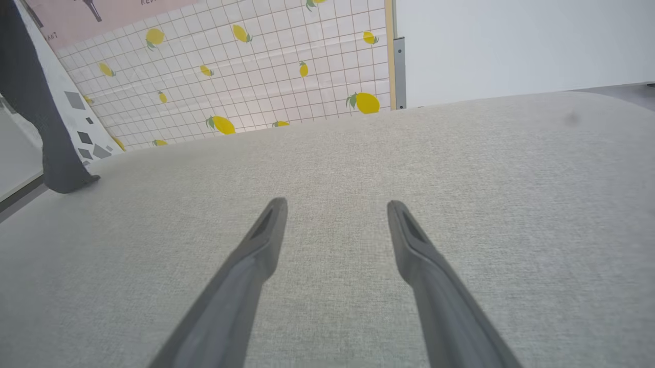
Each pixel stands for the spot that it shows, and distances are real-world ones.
point (x=343, y=17) to point (x=150, y=105) dist = 838 millimetres
point (x=259, y=187) to point (x=357, y=139) dist = 151 millimetres
point (x=259, y=237) to point (x=213, y=291) dist = 23 millimetres
further back: point (x=259, y=187) or point (x=137, y=124) = point (x=137, y=124)
